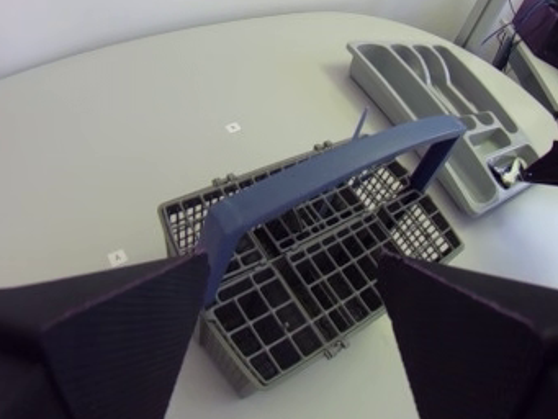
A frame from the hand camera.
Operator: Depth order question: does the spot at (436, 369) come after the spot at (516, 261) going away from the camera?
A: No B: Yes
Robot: A
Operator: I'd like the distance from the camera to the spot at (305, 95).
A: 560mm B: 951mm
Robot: A
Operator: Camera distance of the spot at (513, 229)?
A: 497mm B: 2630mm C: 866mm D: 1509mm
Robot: A
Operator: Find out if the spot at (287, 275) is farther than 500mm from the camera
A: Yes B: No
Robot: B
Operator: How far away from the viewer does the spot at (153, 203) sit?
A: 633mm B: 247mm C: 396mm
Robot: C
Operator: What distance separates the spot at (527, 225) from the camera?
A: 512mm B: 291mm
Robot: A
